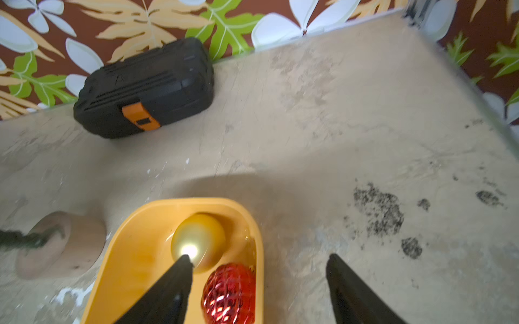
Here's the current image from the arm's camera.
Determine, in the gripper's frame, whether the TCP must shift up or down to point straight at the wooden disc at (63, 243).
down

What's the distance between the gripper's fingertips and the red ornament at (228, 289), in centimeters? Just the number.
8.9

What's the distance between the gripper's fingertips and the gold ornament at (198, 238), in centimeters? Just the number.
11.0

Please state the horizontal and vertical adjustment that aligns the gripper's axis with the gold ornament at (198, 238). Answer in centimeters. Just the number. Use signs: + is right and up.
[-6.2, -5.9]

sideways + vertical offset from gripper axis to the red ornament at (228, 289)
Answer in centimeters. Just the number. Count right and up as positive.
[-2.7, -7.8]

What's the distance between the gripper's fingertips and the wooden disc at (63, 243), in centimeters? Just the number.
27.5

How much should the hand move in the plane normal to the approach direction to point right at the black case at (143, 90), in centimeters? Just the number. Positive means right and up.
[-19.2, 5.2]

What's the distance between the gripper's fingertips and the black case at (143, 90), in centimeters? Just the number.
32.2

